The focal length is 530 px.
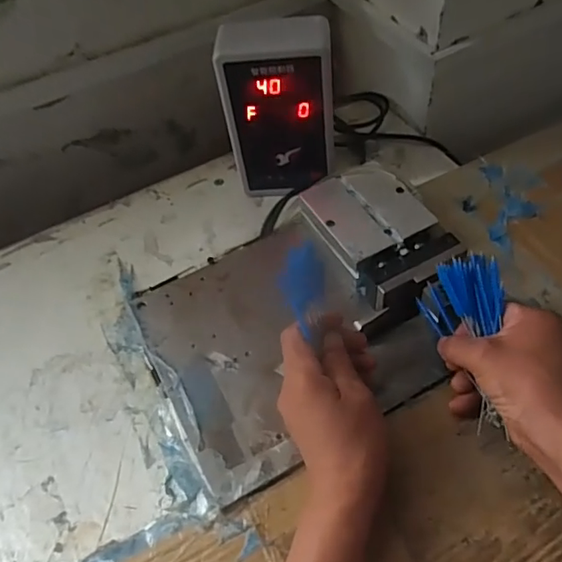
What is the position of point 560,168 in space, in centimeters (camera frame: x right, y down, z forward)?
(31.8, -12.8, 59.3)

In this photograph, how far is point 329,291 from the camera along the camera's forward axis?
1.695 ft

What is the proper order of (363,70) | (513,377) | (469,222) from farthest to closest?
(363,70)
(469,222)
(513,377)

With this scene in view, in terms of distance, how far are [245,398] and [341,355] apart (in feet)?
0.34

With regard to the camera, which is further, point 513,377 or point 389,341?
point 389,341

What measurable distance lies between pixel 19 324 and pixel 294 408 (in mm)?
329

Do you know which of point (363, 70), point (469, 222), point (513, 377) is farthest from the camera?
point (363, 70)

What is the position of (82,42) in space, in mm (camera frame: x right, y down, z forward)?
(-224, -269, 608)

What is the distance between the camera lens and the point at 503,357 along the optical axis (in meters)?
0.37

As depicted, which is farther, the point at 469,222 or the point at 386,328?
the point at 469,222

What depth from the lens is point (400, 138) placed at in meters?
0.66

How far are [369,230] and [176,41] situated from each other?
0.37 m

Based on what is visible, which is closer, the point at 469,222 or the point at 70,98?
the point at 469,222

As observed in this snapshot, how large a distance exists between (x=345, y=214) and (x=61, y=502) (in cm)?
35.4

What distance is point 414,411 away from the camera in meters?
0.43

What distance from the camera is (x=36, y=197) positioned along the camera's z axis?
2.376ft

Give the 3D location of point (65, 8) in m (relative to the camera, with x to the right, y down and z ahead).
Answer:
(-0.230, -0.291, 0.578)

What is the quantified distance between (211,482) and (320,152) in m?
0.35

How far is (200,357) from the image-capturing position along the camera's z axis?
486mm

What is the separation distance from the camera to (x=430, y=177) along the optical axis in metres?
0.60

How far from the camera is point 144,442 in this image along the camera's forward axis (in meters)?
0.45

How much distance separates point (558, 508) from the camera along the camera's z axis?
38.3cm

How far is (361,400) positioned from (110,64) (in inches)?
20.00
